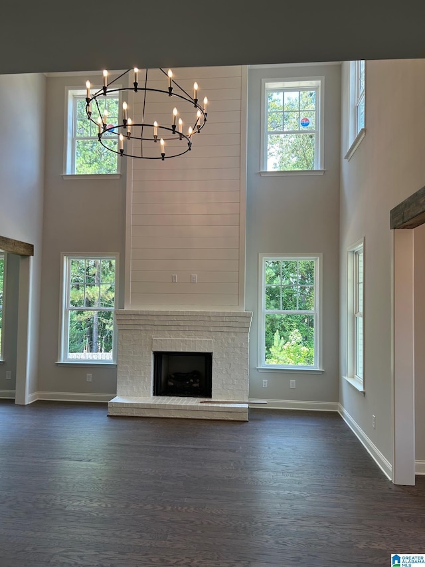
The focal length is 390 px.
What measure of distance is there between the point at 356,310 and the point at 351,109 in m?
2.64

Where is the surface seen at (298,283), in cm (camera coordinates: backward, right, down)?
(-594, 130, 0)

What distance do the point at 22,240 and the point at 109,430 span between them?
302 centimetres

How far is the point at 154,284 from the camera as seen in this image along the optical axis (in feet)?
18.8

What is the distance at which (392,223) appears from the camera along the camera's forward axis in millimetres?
3398

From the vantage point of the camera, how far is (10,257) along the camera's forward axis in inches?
244

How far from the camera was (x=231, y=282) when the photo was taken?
5586mm

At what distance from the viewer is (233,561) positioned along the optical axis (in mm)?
2293

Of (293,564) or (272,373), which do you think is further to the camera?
(272,373)

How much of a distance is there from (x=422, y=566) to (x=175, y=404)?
3420mm

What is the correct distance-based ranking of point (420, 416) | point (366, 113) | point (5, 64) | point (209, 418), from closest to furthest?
point (5, 64) → point (420, 416) → point (366, 113) → point (209, 418)

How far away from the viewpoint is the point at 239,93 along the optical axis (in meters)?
5.65

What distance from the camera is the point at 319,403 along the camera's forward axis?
5727 mm

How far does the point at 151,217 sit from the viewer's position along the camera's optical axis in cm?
577

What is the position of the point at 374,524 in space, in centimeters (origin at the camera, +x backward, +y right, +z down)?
(-270, 112, 166)

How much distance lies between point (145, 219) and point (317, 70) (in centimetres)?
340

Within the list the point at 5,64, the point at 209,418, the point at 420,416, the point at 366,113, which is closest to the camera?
the point at 5,64

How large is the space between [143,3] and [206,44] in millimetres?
378

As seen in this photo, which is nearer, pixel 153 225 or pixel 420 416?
pixel 420 416

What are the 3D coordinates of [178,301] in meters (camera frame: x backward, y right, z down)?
(-5.67, -0.49, 0.26)

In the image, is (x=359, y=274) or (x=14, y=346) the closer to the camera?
(x=359, y=274)

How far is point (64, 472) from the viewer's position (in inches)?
137

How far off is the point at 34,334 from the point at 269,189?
421 centimetres
